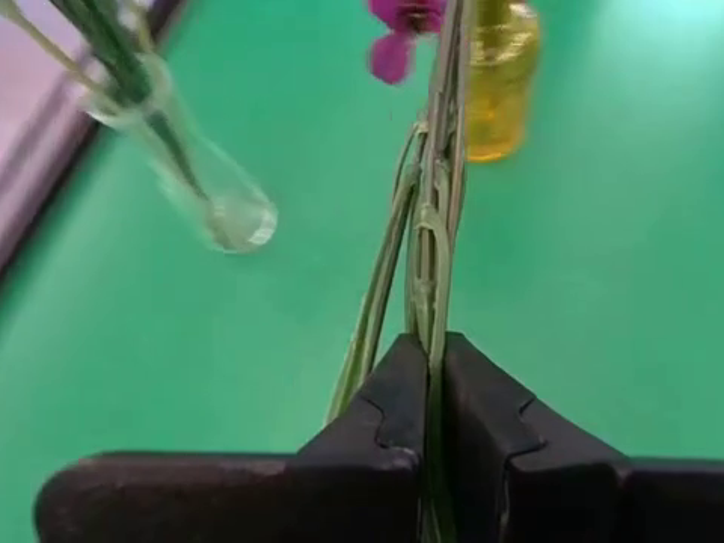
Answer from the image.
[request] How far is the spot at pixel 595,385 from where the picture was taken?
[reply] ~0.29 m
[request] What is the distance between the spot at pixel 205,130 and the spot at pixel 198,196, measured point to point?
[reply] ~0.14 m
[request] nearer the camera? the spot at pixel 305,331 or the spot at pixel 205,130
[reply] The spot at pixel 305,331
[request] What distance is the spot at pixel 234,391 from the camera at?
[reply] ~0.34 m
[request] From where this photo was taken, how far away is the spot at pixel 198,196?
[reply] ~0.33 m
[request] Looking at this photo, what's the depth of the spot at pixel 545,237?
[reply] ~0.34 m
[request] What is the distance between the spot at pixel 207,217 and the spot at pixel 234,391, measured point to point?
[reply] ~0.12 m
